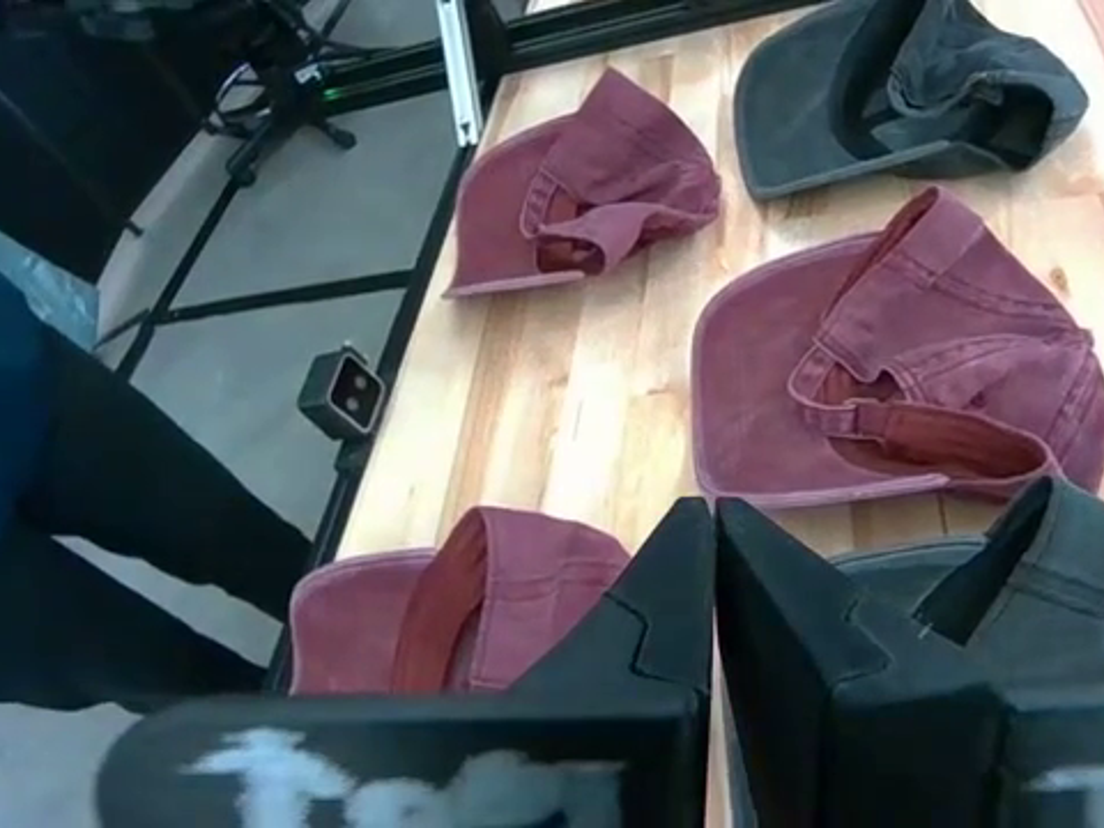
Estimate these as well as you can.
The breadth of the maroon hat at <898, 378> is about 14.7 cm.
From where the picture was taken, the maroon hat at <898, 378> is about 40.1 cm away.
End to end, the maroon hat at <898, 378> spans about 21.4 cm.
